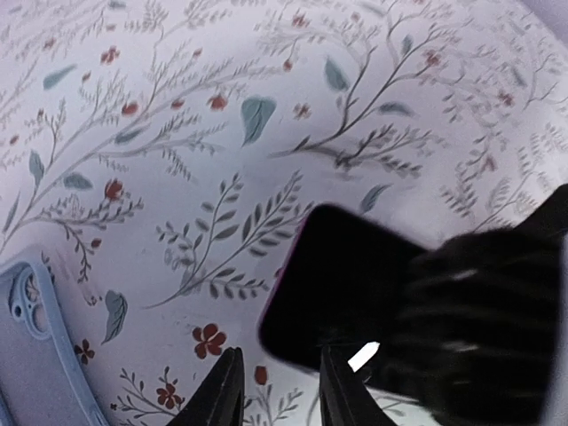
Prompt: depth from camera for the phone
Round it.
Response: 0.14 m

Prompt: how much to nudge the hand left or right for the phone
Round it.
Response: right: 0.03 m

